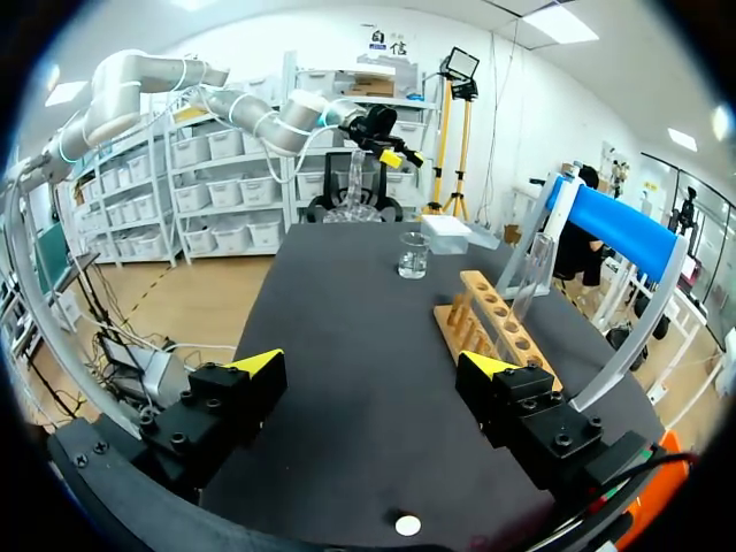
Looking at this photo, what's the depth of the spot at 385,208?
1.66 metres.

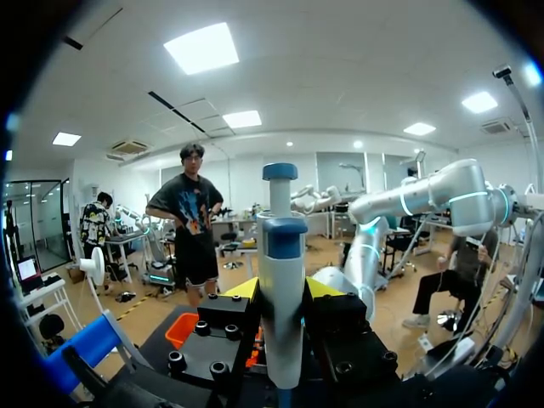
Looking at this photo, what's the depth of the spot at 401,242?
2.29 metres.

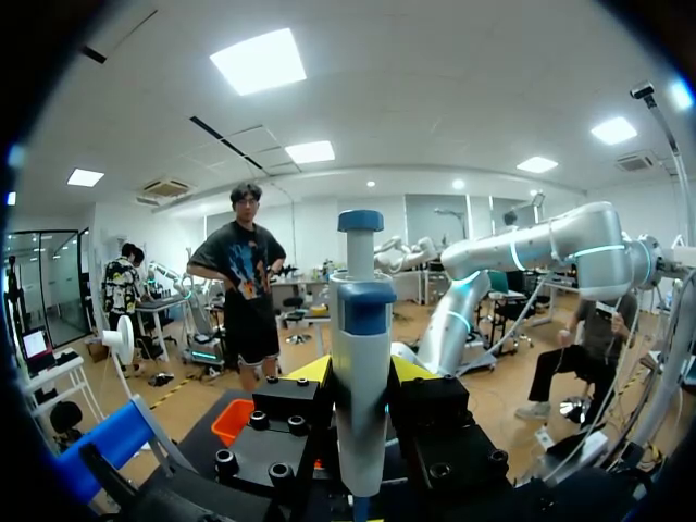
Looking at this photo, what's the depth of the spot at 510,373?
1.75 metres.

